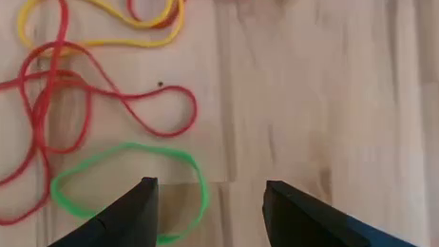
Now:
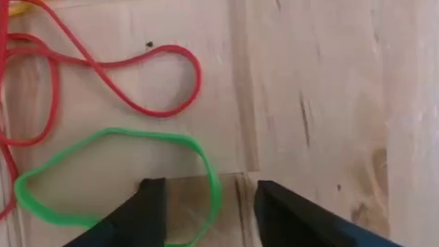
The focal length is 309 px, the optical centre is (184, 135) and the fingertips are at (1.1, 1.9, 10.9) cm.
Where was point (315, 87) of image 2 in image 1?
[280, 123]
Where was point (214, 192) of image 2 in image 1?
[203, 196]
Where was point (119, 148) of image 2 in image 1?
[132, 160]
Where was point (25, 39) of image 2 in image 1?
[67, 74]
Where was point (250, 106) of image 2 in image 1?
[232, 134]
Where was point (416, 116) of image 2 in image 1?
[352, 146]
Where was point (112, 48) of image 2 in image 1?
[133, 85]
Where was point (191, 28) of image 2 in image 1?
[191, 75]
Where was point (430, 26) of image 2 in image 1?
[360, 84]
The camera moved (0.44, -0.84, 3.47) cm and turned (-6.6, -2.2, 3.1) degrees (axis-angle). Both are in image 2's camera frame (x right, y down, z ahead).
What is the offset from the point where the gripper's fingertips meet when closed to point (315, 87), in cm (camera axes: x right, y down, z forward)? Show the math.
In image 1: (280, 123)
Lens distortion: small, but the parallax is too slight for a reliable depth
Estimated depth ≈ 10.0 cm
Right of the camera = (x - centre x) · depth / focal length = (315 - 184) · 10.0 / 309 = 4.2 cm
Down from the camera = (y - centre y) · depth / focal length = (87 - 135) · 10.0 / 309 = -1.6 cm
Offset = (right, down, depth) - fingertips = (4.2, -1.6, 10.0) - (1.1, 1.9, 10.9) = (3.1, -3.5, -0.9) cm
Between the fingers? no
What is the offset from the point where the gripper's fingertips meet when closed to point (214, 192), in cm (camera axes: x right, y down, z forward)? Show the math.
In image 1: (203, 196)
Lens distortion: small
Without the rotation = (203, 196) rotated by (6.6, 2.2, -3.1) degrees = (217, 158)
Shift in y = 158 - 192 = -34 px
Pixels from centre = 158 - 135 = 23 px
Depth = (focal length · move down - pixels from centre · move ahead) / shift = (309 · (-0.84) - 23 · 3.47) / (-34) = (-259.56 - 79.81) / (-34) = -339.37 / (-34) = 10.0 cm
Right of the camera = (x - centre x) · depth / focal length = (214 - 184) · 10.0 / 309 = 1.0 cm
Down from the camera = (y - centre y) · depth / focal length = (192 - 135) · 10.0 / 309 = 1.8 cm
Offset = (right, down, depth) - fingertips = (1.0, 1.8, 10.0) - (1.1, 1.9, 10.9) = (-0.1, -0.1, -0.9) cm
Between the fingers? yes
